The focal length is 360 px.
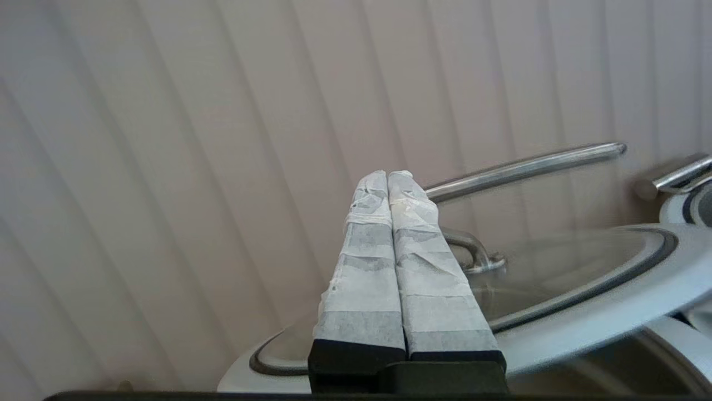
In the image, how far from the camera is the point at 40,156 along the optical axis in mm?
365

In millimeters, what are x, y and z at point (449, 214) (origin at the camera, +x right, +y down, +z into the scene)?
(123, 12, 474)

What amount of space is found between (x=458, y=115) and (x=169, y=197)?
0.35 meters

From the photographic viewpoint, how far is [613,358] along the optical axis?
1.061 feet

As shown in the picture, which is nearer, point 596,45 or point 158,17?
point 158,17

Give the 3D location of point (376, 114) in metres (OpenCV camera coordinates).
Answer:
(0.023, -0.105, 0.416)

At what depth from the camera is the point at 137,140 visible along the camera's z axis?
378 millimetres

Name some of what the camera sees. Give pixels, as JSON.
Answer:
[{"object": "lid", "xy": [583, 278]}, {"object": "handle", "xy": [529, 164]}]

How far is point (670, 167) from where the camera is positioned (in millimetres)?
496

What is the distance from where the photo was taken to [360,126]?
0.42 m

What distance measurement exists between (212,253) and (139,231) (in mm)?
82

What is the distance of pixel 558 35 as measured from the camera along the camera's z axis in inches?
16.87

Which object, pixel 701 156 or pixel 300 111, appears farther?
pixel 701 156

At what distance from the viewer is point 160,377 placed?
1.519 feet

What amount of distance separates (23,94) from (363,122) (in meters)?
0.34

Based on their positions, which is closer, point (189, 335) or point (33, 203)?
point (33, 203)

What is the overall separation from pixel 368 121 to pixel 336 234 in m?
0.14

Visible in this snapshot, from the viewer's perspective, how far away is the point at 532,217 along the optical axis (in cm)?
49.3
